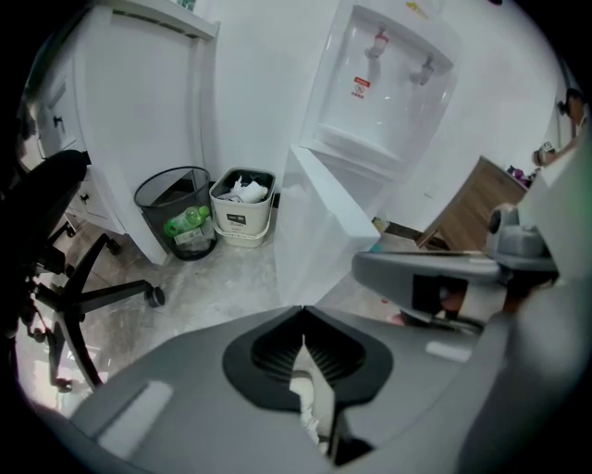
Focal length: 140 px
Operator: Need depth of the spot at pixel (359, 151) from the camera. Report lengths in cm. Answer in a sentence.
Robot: The camera is 25.1 cm from the spot at pixel (359, 151).
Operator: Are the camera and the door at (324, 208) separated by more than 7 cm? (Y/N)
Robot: Y
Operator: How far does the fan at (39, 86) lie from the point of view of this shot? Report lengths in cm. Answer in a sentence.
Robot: I can't see the fan here.
